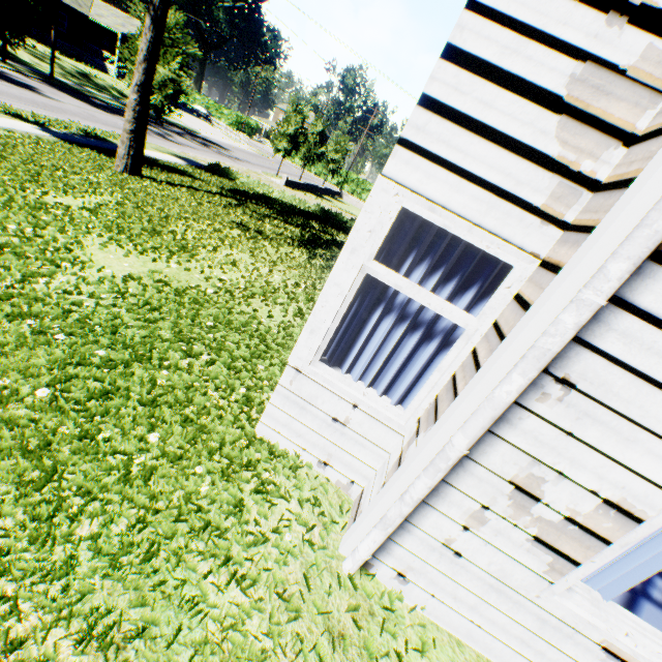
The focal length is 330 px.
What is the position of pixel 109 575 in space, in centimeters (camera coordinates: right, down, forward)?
(-131, 144, 195)

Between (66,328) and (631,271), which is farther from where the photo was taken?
(66,328)

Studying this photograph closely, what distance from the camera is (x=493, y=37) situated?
180 cm

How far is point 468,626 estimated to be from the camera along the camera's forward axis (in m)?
2.47

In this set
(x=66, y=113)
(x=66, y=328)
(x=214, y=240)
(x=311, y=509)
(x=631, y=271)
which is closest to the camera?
(x=631, y=271)

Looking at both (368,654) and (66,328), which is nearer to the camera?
(368,654)

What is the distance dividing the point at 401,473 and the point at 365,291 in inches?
55.7

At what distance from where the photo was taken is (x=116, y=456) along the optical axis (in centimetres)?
253

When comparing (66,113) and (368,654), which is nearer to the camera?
(368,654)

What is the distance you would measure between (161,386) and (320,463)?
5.65 ft

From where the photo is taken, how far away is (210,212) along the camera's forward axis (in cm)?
1055

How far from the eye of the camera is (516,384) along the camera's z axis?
1682mm

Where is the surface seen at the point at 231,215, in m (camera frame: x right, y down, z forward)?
(-3.39, -3.91, 11.23)

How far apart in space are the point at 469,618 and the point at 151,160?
1996 centimetres

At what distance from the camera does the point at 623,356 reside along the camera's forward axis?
63.7 inches

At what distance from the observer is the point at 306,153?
37562mm

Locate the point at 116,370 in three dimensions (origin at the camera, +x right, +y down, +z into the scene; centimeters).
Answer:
(-212, 39, 327)

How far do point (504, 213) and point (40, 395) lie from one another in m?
3.72

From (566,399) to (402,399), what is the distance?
4.51 ft

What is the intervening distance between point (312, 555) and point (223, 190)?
1608cm

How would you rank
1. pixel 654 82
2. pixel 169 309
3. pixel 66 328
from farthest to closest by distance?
pixel 169 309, pixel 66 328, pixel 654 82

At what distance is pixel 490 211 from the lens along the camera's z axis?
2.06 m

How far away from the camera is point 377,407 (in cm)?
275
